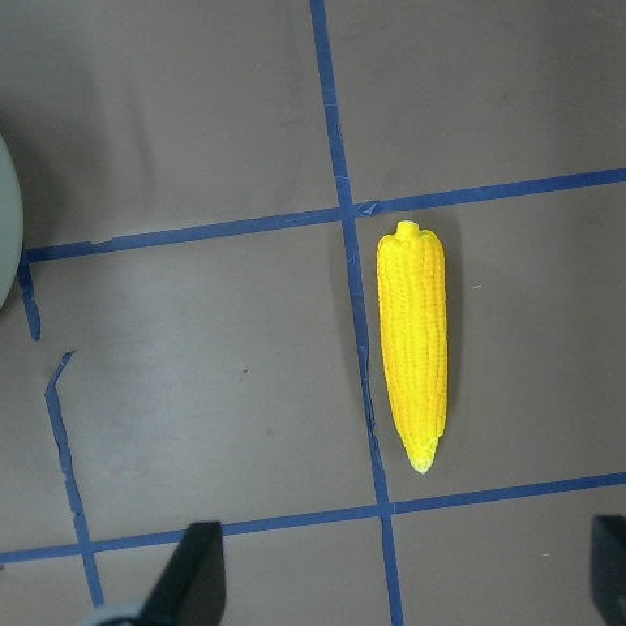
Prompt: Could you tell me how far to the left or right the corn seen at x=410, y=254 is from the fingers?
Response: Approximately 2.1 centimetres right.

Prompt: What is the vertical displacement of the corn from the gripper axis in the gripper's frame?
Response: 7.2 centimetres up relative to the gripper axis.

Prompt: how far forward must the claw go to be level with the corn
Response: About 25.8 centimetres.

